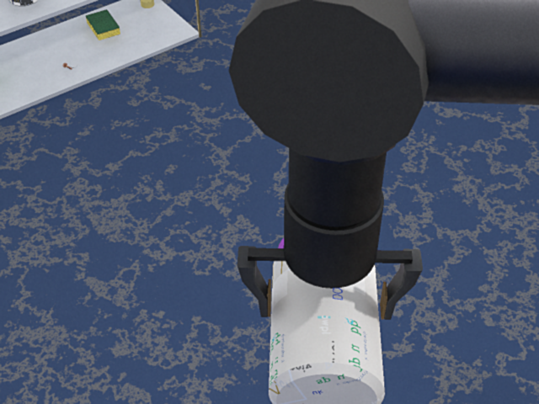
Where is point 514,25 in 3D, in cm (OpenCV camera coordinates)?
(12.0, -8.6, 40.1)

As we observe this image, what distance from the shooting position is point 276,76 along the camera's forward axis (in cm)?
43.3

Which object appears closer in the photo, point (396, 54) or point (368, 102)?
point (396, 54)

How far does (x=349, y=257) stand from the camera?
1.849ft

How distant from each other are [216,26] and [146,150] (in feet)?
1.93

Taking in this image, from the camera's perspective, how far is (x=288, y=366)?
0.60 metres

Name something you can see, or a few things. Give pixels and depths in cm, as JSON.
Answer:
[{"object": "jar", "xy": [324, 342], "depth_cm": 60.7}]

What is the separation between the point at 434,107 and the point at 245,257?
1737 mm

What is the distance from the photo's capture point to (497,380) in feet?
5.44

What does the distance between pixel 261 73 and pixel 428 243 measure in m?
1.54

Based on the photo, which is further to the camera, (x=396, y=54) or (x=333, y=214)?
(x=333, y=214)

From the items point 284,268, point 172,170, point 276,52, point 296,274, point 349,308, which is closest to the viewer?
point 276,52

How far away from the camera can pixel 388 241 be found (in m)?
1.92

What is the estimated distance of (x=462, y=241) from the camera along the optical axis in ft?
6.29

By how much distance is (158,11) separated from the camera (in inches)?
101.78

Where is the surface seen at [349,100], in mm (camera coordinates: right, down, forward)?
(42, -53, 431)

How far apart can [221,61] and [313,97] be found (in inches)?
79.64

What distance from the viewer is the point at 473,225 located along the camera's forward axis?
1954 mm
